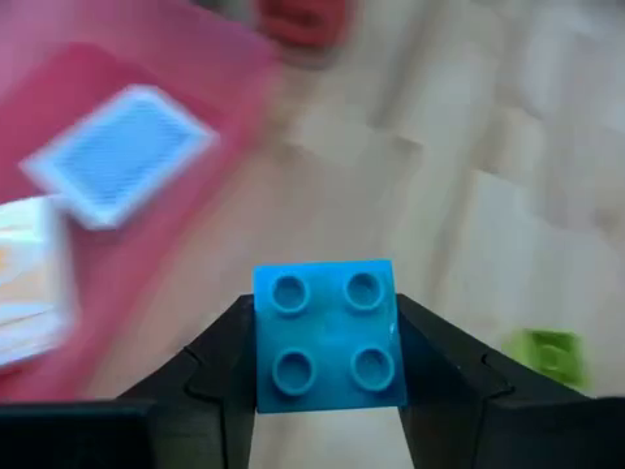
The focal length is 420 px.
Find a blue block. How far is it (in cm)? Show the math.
Position in the image: (327, 335)
Opposite edges: (324, 262), (332, 409)
Apparent size = √((332 − 324)² + (409 − 262)²) = 147 px
Real size ≈ 3.1 cm
Distance = focal length × real size ÷ apparent size = 420 × 3.1 ÷ 147 = 8.9 cm
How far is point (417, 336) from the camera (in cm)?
8.2
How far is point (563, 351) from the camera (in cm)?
23.0
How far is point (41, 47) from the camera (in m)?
0.31
